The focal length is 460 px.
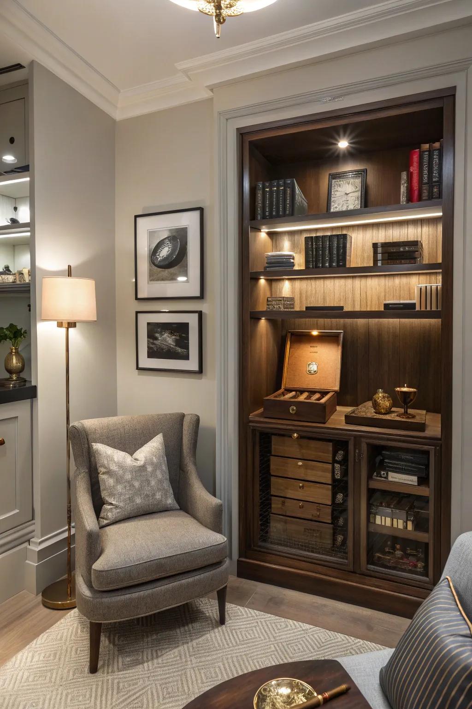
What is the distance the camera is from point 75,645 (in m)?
2.11

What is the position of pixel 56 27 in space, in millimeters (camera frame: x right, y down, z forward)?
(-918, -1664, 2344)

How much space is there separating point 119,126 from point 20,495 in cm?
244

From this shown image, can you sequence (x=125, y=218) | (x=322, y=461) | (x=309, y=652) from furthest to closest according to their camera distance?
(x=125, y=218), (x=322, y=461), (x=309, y=652)

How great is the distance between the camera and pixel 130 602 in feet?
6.37

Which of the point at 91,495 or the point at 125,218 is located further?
the point at 125,218

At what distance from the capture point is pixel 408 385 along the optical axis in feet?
8.73

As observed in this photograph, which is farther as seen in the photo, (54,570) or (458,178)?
(54,570)

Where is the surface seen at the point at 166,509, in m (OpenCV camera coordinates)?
(-0.37, 0.83, 2.46)

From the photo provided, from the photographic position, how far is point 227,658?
2.01 m

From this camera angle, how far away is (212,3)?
1595 mm

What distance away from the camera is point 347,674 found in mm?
1263

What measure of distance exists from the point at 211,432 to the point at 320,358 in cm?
83

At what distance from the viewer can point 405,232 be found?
261 cm

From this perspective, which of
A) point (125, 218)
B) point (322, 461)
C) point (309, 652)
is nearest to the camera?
point (309, 652)

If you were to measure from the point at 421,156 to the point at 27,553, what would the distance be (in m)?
2.98

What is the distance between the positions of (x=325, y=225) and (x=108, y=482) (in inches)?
72.5

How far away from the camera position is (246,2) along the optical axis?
1.67 metres

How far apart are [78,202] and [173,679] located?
2562mm

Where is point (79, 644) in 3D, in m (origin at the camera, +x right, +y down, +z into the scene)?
(-0.72, 1.33, 2.11)

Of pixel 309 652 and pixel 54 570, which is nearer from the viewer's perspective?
pixel 309 652

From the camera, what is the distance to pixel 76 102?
2.78 meters

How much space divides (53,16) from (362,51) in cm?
153
